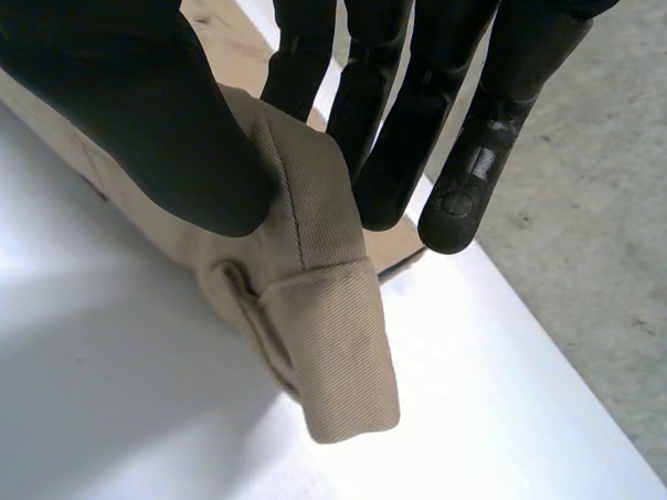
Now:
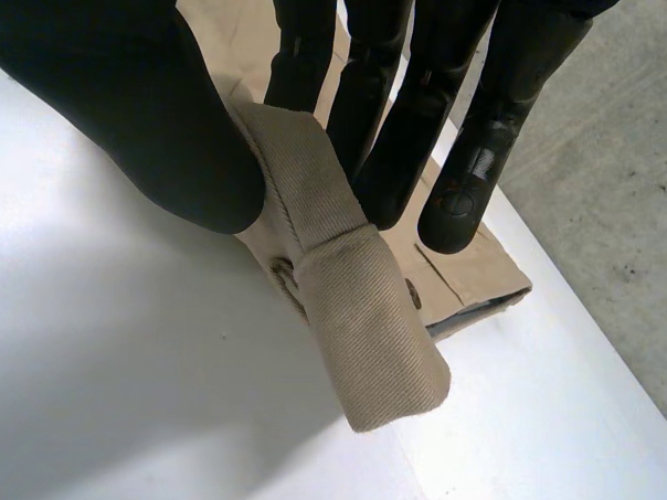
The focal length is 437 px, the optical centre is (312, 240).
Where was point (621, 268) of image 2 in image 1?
[515, 216]
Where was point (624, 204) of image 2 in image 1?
[516, 156]
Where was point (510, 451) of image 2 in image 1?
[414, 406]
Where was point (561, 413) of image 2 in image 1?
[463, 360]
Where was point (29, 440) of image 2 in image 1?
out of view
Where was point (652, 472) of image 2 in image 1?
[542, 397]
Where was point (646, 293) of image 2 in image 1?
[537, 237]
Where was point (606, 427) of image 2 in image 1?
[505, 365]
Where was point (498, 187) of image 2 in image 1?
hidden
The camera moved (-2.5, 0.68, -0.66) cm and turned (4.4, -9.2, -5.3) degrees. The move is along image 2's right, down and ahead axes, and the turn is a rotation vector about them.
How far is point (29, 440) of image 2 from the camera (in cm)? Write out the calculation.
In image 1: out of view, so can't triangulate
Estimated depth ≈ 12.8 cm
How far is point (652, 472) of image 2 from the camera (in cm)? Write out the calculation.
In image 1: (542, 397)
Lens distortion: small
Corrected for the turn = (542, 397) rotated by (-4.4, 9.2, 5.3) degrees = (631, 483)
Disparity in x = 631 − 652 = -21 px
Pixels from centre = 631 − 312 = 319 px
Depth = (focal length × move right − pixels from centre × move ahead) / disparity = (437 × (-2.5) − 319 × (-0.66)) / (-21) = (-1092.5 − (-210.54)) / (-21) = -881.96 / (-21) = 42.0 cm
